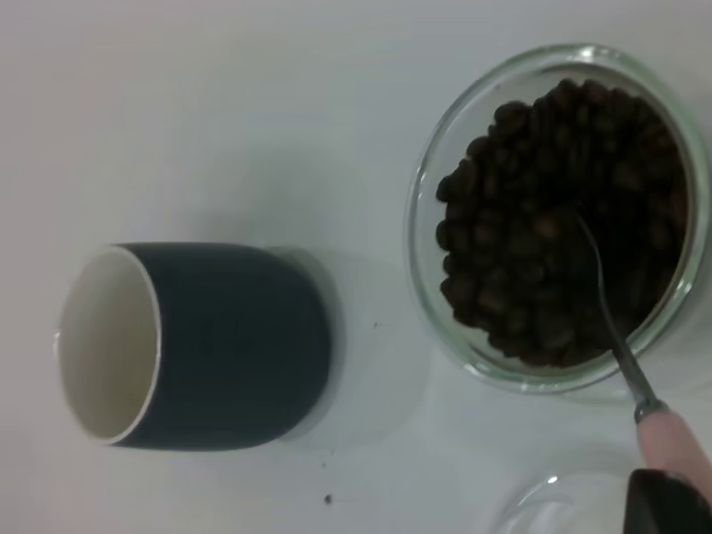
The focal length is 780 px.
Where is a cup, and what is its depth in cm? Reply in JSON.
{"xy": [193, 347], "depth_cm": 29.4}
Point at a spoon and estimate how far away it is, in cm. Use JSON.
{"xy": [669, 443], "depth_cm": 14.9}
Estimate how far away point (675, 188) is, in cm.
19.0
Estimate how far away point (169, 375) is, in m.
0.29
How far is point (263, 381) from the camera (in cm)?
32.3
